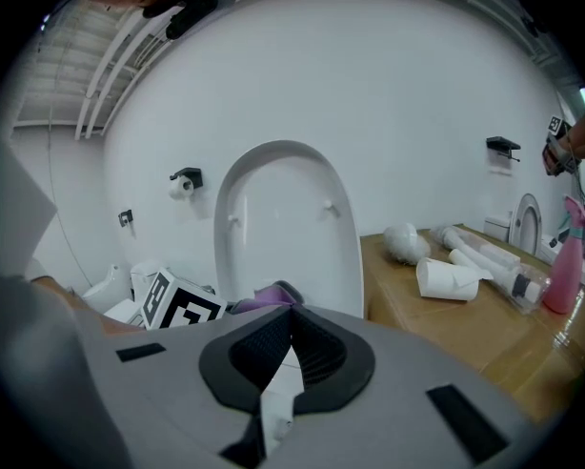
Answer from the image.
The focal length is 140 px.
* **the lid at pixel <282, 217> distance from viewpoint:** 33.8 centimeters
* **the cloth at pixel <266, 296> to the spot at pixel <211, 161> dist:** 73.1 centimeters
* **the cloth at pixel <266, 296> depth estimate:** 26.8 centimeters
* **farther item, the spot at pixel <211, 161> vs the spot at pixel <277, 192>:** the spot at pixel <211, 161>
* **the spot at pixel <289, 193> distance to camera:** 32.4 centimeters
